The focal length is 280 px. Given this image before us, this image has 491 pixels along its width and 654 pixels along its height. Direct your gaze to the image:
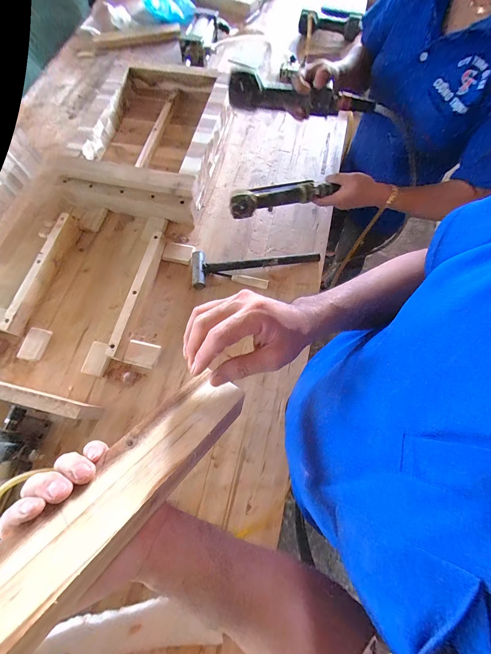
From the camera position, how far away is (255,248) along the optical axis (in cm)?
68.5

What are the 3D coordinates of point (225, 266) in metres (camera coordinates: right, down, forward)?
(-0.047, -0.142, 0.651)

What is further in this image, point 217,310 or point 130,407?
point 130,407

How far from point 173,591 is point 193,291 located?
0.521 metres

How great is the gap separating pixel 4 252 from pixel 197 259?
20.50 inches

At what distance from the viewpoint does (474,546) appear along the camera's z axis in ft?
0.475

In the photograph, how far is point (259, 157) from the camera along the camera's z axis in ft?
2.643

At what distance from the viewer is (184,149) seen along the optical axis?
2.607 feet

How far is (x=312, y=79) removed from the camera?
54.0 cm

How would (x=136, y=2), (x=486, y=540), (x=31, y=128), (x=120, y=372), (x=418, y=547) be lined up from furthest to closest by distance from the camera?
(x=136, y=2)
(x=31, y=128)
(x=120, y=372)
(x=418, y=547)
(x=486, y=540)

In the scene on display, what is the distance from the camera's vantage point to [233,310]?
0.889 feet

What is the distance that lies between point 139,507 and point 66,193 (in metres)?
0.801

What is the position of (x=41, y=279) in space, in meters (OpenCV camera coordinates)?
(-0.462, -0.107, 0.634)

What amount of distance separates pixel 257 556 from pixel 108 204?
2.591ft

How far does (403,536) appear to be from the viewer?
0.575ft

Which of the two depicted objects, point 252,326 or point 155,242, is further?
point 155,242

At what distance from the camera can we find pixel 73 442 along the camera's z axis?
22.08 inches

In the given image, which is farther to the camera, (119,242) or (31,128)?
(31,128)

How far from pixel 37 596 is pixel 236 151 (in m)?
0.946

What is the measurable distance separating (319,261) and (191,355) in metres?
0.465

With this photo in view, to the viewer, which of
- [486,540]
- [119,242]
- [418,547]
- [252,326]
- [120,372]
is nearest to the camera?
[486,540]

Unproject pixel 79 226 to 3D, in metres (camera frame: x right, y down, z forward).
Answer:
(-0.424, -0.258, 0.714)

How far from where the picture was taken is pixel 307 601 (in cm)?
26.9
